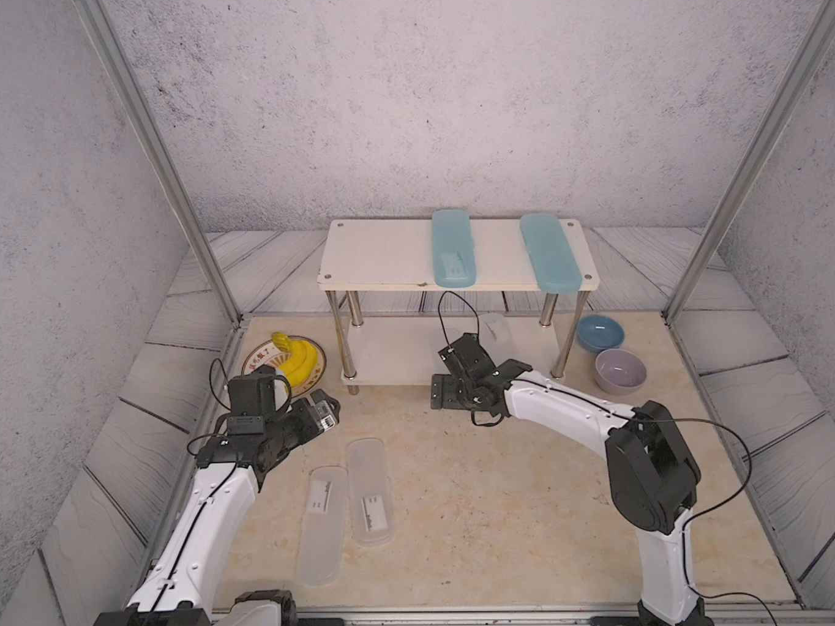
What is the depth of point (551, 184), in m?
1.002
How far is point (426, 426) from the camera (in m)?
1.022
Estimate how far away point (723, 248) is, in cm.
106.3
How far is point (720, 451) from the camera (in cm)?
98.1
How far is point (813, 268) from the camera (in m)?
0.816
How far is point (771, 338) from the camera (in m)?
0.919
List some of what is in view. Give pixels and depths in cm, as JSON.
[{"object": "lilac ceramic bowl", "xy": [617, 371], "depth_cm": 107.7}, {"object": "decorated round plate", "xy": [265, 353], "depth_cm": 114.5}, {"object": "yellow toy banana bunch", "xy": [299, 362], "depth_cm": 106.5}, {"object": "blue ceramic bowl", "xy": [597, 333], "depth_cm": 116.9}]
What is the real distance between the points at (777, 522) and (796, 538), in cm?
5.3
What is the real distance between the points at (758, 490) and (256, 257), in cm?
123.5
